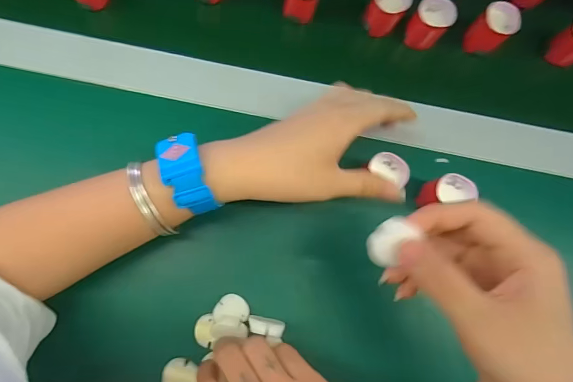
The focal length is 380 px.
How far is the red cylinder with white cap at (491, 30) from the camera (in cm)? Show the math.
Edge pixels: (515, 5), (468, 53)
Real size ≈ 6.0 cm
Size in the image = sqrt((515 - 468)^2 + (53 - 5)^2) = 67 px
Distance = focal length * real size / size in the image = 380 * 6.0 / 67 = 34.0 cm
